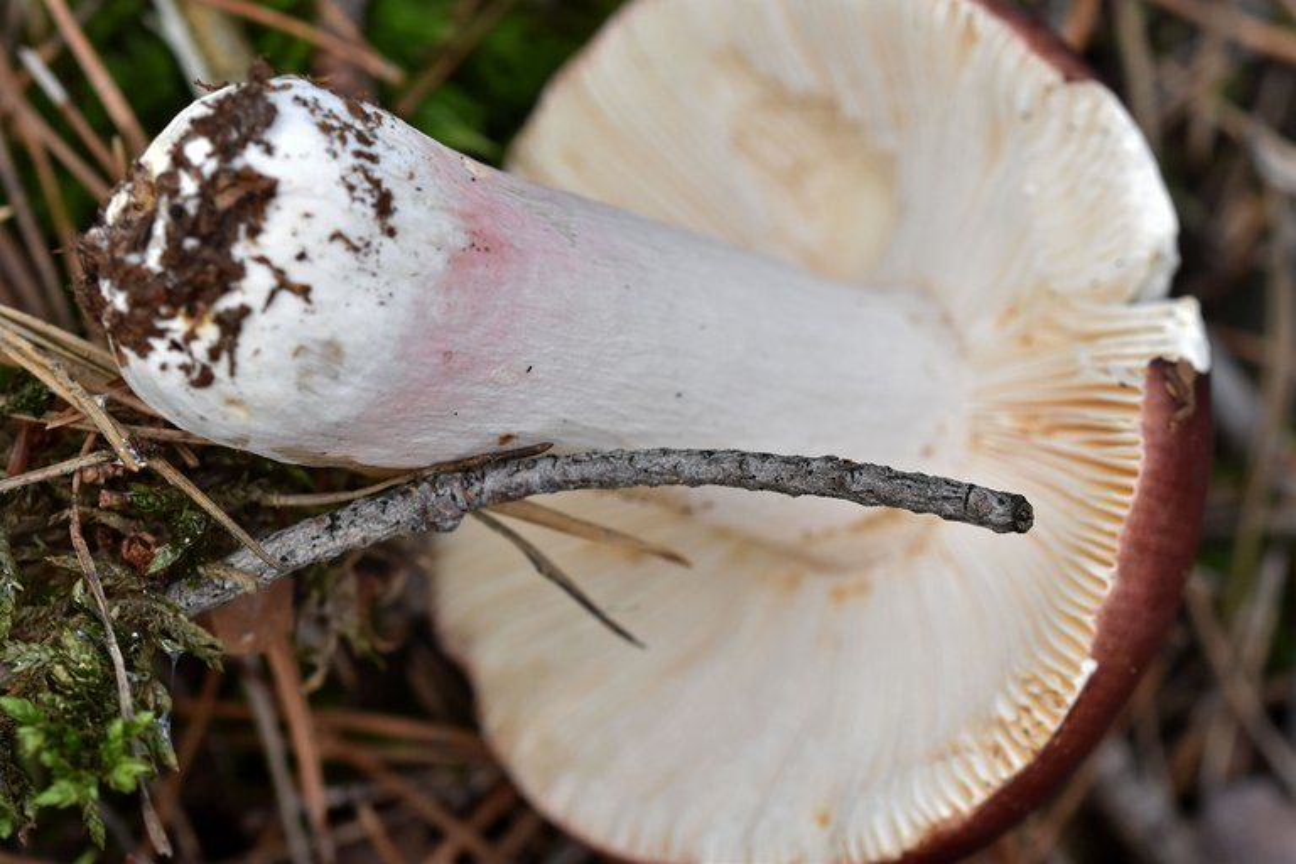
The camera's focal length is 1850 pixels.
Roughly how long would you say the thin stick near column 603, row 469 is in cm? Tell me briefly. -> Around 7.2 cm long.
Tell me how wide the white mushroom stem near column 478, row 307 is. Report lengths in cm. Tell me briefly. -> About 2.3 cm, judging by the image.
Measure longest side of the white mushroom stem near column 478, row 307. Report lengths in cm. Tell me briefly. -> Somewhere around 7.1 cm.
distance from camera to the white mushroom stem near column 478, row 307 in cm? Tell me briefly. -> 14.9 cm, roughly.
